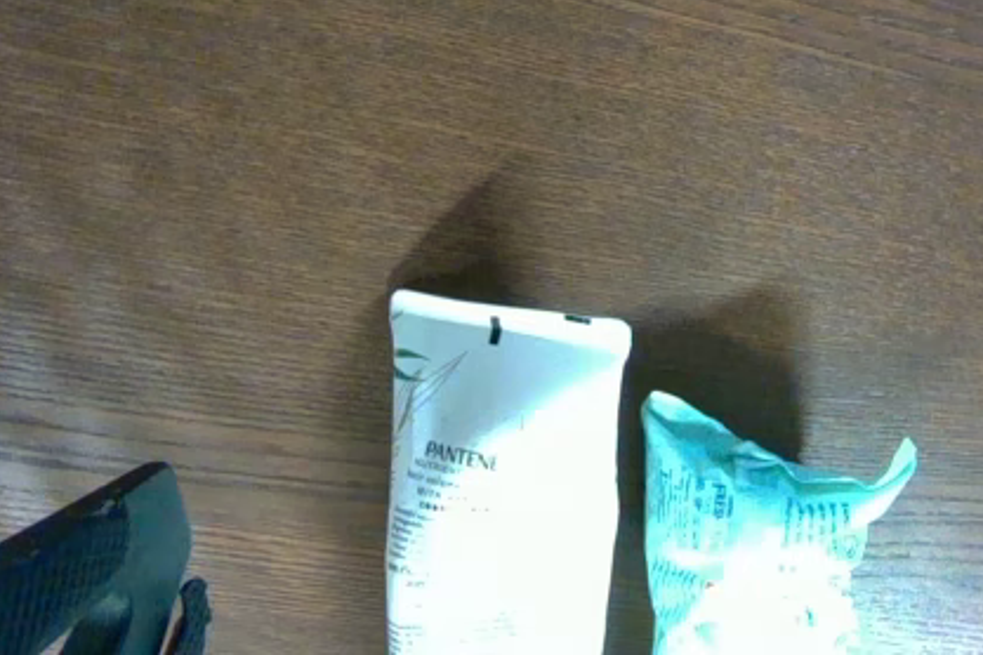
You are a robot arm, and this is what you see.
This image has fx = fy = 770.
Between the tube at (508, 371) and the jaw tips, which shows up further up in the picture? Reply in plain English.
The tube at (508, 371) is further up in the picture.

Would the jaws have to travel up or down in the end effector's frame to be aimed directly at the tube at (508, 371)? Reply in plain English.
In the gripper frame, pointing straight at the tube at (508, 371) requires the gripper to move down.

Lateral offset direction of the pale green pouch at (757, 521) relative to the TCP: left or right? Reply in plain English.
To line up with the pale green pouch at (757, 521), the gripper must shift right.

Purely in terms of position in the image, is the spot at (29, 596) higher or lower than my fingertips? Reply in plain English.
The spot at (29, 596) is lower in the image.

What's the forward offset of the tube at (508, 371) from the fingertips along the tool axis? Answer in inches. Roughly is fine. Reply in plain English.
The tube at (508, 371) lies ahead of the gripper tips, along the gripper axis, by 4 inches.

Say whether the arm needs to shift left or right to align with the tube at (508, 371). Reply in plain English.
The side of the gripper that the tube at (508, 371) is on is the left.

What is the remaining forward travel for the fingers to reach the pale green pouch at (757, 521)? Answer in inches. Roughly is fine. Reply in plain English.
Depth-wise, along the approach, the pale green pouch at (757, 521) lies in front of the fingers by 3 inches.

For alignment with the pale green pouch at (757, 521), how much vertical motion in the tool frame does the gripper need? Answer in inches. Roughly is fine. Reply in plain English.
The TCP, moving up or down in the tool frame to center on the pale green pouch at (757, 521), needs to go 3 inches down.

